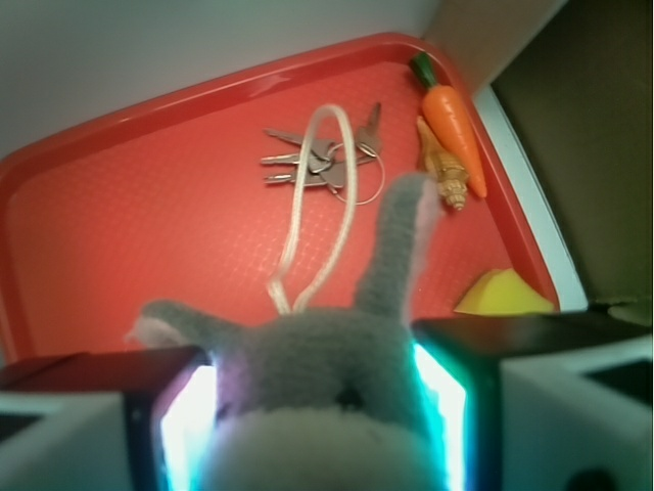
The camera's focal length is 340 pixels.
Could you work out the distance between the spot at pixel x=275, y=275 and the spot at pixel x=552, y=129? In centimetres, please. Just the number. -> 25.4
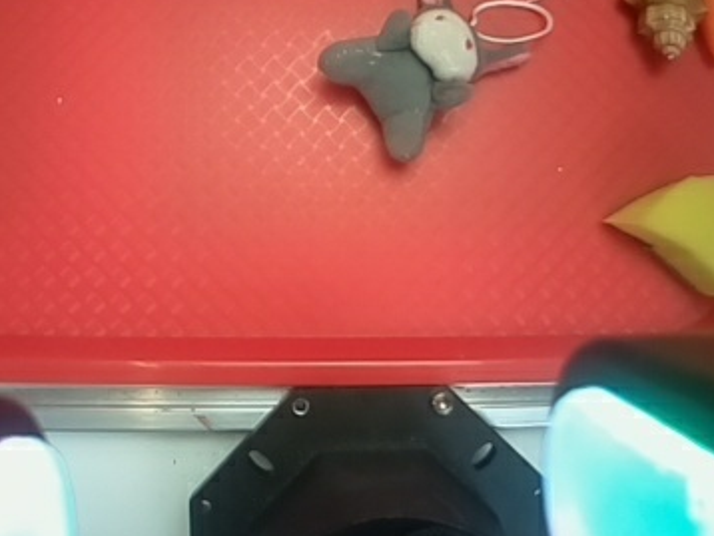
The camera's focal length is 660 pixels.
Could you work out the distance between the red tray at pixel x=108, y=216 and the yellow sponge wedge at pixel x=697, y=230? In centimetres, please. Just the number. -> 25.4
